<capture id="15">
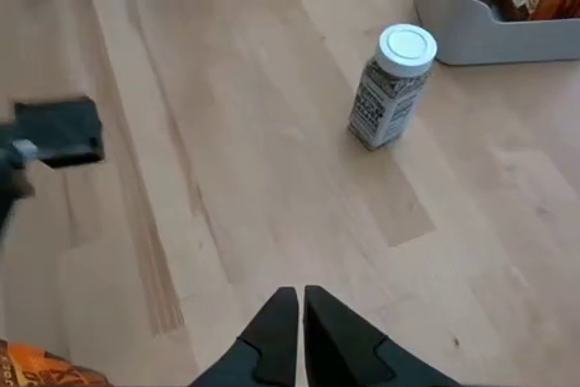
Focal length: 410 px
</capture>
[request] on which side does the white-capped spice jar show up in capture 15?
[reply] Right
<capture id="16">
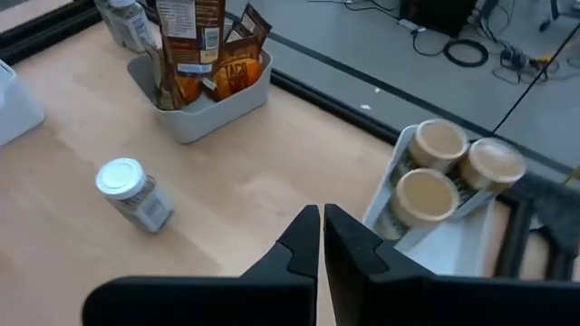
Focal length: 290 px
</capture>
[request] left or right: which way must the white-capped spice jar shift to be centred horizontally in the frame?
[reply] Right
